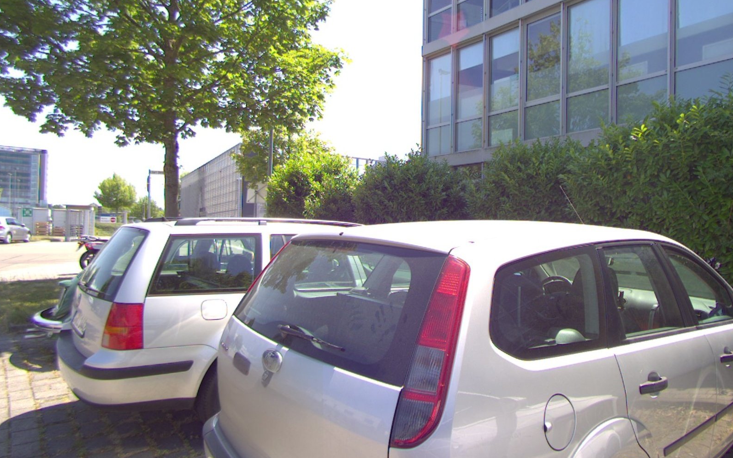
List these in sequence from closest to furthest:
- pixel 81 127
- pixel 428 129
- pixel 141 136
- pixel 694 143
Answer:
1. pixel 694 143
2. pixel 141 136
3. pixel 81 127
4. pixel 428 129

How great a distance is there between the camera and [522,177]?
8.14 m

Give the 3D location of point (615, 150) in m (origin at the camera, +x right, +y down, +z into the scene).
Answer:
(3.52, -1.06, 6.24)

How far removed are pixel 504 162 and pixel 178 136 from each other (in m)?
6.66

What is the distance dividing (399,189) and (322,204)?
2.91 meters

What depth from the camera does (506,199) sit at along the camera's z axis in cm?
825

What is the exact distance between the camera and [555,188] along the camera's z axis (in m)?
8.00

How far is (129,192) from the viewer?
79038mm

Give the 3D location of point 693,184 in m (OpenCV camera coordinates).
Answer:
(4.06, -0.52, 5.45)

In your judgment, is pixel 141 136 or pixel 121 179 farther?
pixel 121 179

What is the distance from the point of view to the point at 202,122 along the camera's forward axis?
491 inches

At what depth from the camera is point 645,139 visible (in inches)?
231

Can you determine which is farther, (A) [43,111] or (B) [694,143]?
(A) [43,111]

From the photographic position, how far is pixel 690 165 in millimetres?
5446

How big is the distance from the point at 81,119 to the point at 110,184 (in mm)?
75576

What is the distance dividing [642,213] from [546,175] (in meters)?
2.09

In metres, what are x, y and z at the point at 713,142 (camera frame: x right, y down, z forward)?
(4.29, -1.03, 5.39)

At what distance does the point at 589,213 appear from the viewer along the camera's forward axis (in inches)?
258

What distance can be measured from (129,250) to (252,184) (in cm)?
1743

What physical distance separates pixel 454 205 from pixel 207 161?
50.5 m

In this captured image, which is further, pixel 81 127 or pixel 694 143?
pixel 81 127

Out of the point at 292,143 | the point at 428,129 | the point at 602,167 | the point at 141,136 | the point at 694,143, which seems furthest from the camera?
the point at 292,143

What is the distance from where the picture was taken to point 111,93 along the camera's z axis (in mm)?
8283
